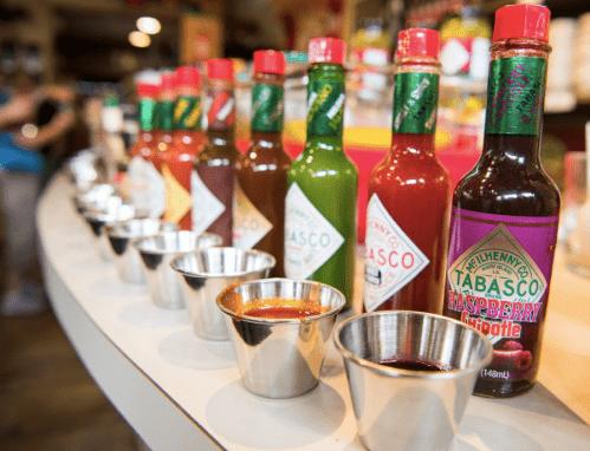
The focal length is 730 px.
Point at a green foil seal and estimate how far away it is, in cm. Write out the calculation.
Pixel: (516, 96)
Endpoints: (507, 134), (523, 57)
Size in the image = √((523 - 507)² + (134 - 57)²) = 79 px
Actual size ≈ 3.7 cm
Distance = focal length × actual size / size in the image = 730 × 3.7 / 79 = 34.2 cm
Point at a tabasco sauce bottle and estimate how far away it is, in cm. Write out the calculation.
Pixel: (509, 210)
Endpoints: (498, 394), (519, 5)
Size in the image = √((519 - 498)² + (394 - 5)²) = 390 px
Actual size ≈ 18.4 cm
Distance = focal length × actual size / size in the image = 730 × 18.4 / 390 = 34.4 cm
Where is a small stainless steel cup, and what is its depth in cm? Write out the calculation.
Pixel: (279, 338)
Endpoints: (277, 397), (284, 279)
Size in the image = √((284 - 277)² + (397 - 279)²) = 118 px
Actual size ≈ 5.6 cm
Distance = focal length × actual size / size in the image = 730 × 5.6 / 118 = 34.6 cm
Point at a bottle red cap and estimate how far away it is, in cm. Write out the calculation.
Pixel: (522, 23)
Endpoints: (494, 24), (550, 18)
Size in the image = √((550 - 494)² + (24 - 18)²) = 56 px
Actual size ≈ 2.5 cm
Distance = focal length × actual size / size in the image = 730 × 2.5 / 56 = 32.6 cm
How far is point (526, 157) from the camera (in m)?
0.347
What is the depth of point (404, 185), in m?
0.389
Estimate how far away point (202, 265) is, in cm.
45.0
